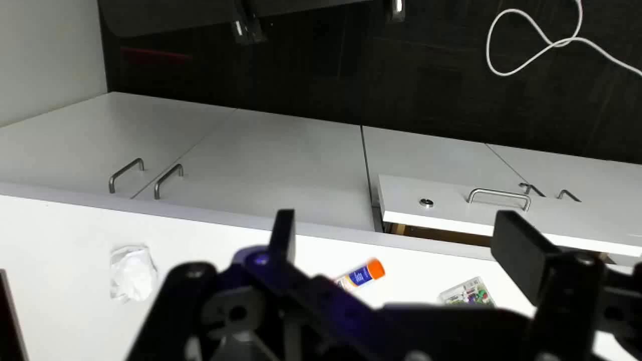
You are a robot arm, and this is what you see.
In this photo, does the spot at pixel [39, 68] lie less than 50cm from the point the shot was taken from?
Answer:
Nope.
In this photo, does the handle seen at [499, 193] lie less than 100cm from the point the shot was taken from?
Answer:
Yep.
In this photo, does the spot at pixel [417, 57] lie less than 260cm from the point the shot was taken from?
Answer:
Yep.
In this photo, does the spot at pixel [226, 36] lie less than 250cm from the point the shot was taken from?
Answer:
Yep.
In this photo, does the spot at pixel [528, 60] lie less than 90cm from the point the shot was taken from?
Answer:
Nope.
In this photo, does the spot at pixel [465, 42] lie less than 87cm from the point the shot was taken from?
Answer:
Nope.
